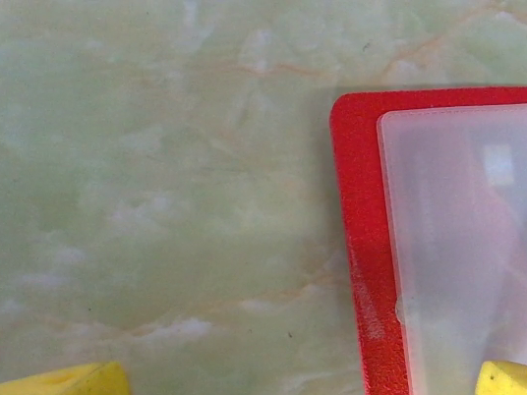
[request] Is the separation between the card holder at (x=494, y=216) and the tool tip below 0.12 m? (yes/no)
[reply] Yes.
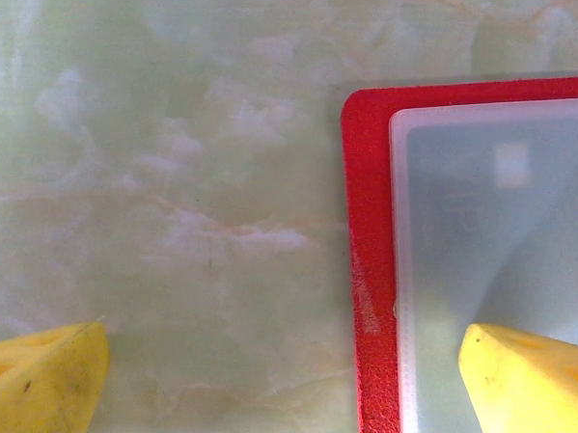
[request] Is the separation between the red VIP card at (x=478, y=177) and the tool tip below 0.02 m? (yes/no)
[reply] No.
